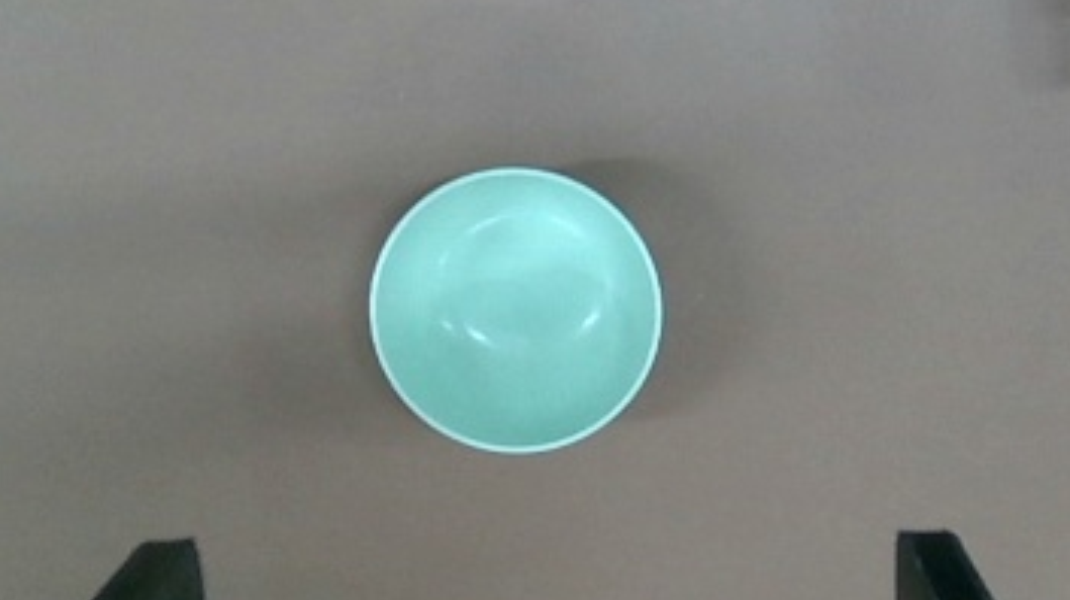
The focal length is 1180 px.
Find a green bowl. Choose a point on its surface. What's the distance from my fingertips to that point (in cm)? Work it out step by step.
Where the fingertips would meet: pixel (551, 556), depth ~ 16.4 cm
Green bowl: pixel (516, 292), depth ~ 58.1 cm
Forward = object depth - fingertip depth = 58.1 - 16.4 = 41.7 cm
Right of the fingertips ~ -4.5 cm
Down from the fingertips ~ 2.1 cm
Distance = sqrt(forward**2 + right**2 + down**2) = sqrt(41.7**2 + (-4.5)**2 + 2.1**2) = 42.0 cm
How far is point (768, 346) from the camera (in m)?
0.59
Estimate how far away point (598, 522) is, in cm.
60.0
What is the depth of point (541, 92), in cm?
57.7
